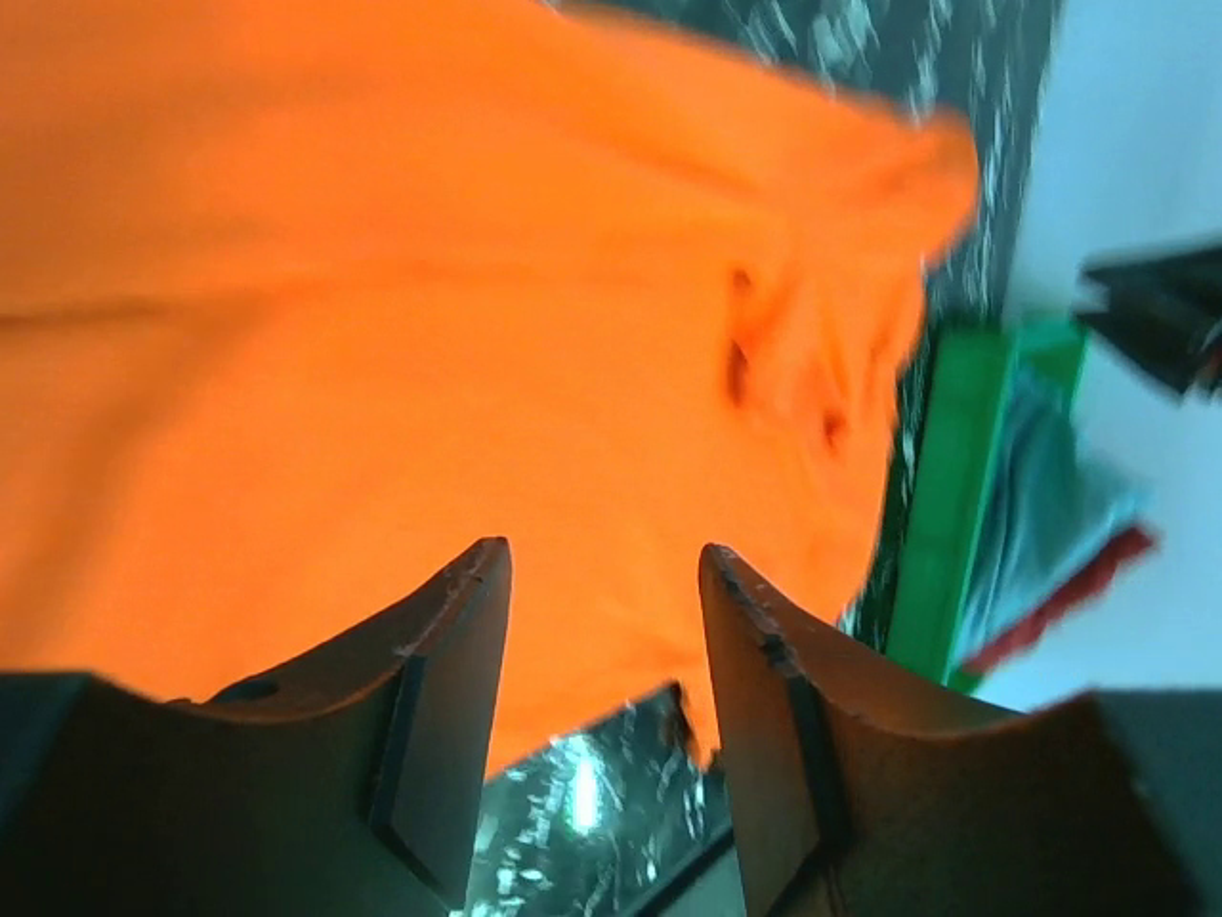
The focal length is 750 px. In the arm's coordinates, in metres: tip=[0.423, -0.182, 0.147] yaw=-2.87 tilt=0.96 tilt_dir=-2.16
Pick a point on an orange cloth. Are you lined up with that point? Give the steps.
Orange cloth: pixel (379, 285)
Where the gripper would land, going straight down: (301, 437)
Error right in the picture ≈ 0.028 m
Error up in the picture ≈ 0.046 m
Picture right, in the arm's axes = (cos(yaw), sin(yaw)) = (cos(-2.87), sin(-2.87)) = (-0.963, -0.268)
Picture up, in the arm's axes = (-sin(yaw), cos(yaw)) = (0.268, -0.963)
Move = error right · picture right + error up · picture up = 0.028 · (-0.963, -0.268) + 0.046 · (0.268, -0.963) = (-0.015, -0.052) m
New position = tip + move = (0.423, -0.182) + (-0.015, -0.052) = (0.408, -0.234) m
Distance to move = √((-0.015)² + (-0.052)²) = 0.054 m
Lined up (within 0.02 m)? 0.054 ≥ 0.02, so no
